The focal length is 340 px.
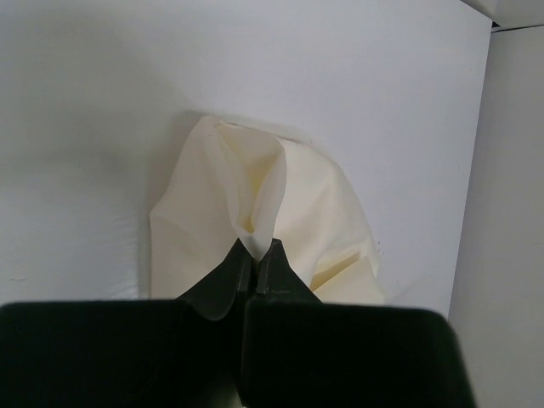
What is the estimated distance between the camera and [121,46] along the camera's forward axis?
163mm

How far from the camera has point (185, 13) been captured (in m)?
0.18

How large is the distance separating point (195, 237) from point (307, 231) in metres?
0.09

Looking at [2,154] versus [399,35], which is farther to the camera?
[399,35]

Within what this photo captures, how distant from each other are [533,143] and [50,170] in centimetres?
68.0

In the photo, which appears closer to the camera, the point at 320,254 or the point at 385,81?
the point at 320,254

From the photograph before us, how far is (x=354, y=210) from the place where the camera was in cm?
29.1

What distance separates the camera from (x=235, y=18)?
203 millimetres

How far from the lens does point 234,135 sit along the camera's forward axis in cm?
20.8

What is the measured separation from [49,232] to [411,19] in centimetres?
37.6

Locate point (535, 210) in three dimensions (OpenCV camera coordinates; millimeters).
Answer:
(453, 6, 568)

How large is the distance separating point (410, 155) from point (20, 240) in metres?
0.38

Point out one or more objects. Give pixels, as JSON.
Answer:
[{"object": "cloth", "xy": [255, 187]}]

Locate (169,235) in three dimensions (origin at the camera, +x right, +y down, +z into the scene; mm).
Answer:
(-59, 16, 191)

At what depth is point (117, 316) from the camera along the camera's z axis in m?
0.03

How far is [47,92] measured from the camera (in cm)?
14.6

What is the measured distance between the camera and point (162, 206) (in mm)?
190

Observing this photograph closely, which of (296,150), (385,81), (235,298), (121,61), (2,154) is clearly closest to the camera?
(235,298)
